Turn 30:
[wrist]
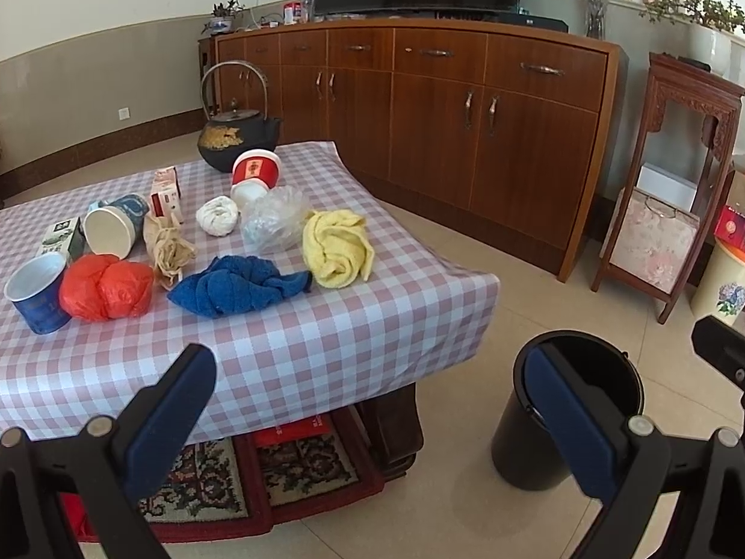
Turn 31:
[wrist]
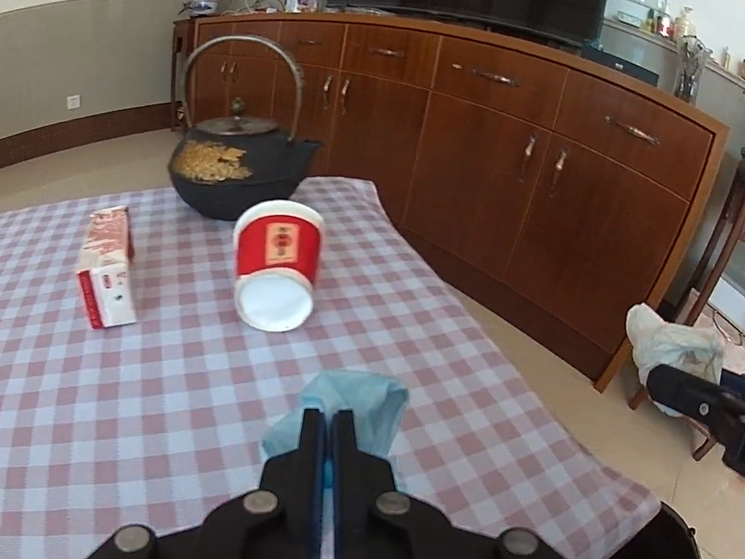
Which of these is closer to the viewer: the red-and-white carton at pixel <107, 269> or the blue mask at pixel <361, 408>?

the blue mask

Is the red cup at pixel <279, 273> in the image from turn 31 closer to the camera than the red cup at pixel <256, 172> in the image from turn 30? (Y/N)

Y

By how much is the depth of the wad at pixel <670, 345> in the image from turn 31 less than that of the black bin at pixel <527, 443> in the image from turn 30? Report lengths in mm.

328 millimeters

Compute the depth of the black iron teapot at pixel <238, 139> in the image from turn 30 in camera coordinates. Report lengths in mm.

558 millimeters

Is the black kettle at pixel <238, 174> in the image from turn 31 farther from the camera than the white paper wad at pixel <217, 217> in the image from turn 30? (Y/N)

N

